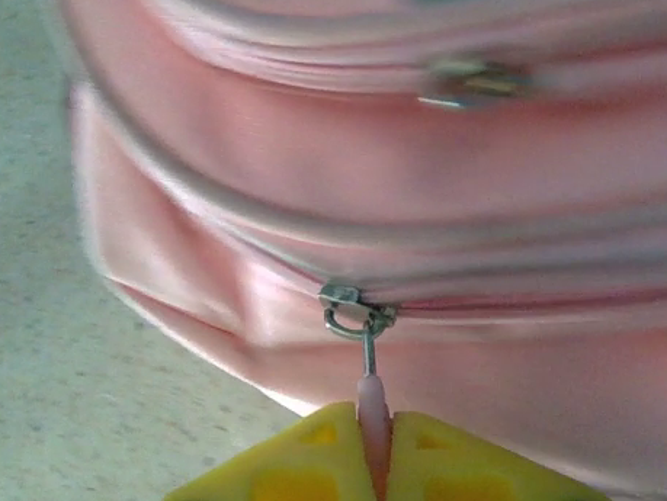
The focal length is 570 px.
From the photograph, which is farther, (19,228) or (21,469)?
(19,228)

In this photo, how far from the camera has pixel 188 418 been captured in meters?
0.25

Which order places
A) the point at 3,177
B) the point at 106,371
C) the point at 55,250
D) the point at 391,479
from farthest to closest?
the point at 3,177
the point at 55,250
the point at 106,371
the point at 391,479

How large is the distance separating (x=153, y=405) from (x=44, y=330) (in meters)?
0.09

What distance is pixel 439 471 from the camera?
7.1 centimetres

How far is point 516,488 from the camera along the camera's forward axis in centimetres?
6.7

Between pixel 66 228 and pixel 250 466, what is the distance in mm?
276

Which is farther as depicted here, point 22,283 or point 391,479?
point 22,283

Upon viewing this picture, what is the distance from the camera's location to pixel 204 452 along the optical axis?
243 mm

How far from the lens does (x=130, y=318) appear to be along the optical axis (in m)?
0.28

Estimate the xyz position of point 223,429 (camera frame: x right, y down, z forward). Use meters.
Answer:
(-0.045, 0.074, 0.241)

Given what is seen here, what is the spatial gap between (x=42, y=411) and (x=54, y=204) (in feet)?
0.36

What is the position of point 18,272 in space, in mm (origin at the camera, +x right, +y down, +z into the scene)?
(-171, 12, 322)

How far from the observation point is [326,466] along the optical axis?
73 millimetres

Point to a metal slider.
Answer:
[350,310]

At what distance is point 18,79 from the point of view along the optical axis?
0.37m

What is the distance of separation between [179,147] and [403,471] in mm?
73

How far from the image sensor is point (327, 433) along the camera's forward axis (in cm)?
8.3
